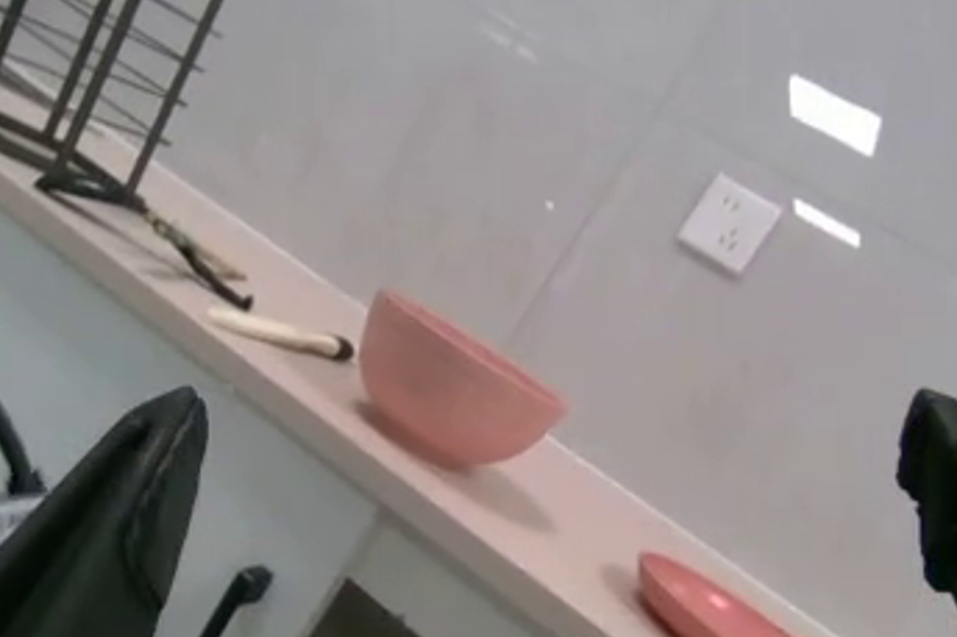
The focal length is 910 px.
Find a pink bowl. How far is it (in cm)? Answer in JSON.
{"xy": [460, 401], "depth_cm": 52.5}
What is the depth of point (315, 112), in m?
1.211
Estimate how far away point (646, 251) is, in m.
1.046
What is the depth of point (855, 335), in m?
0.966
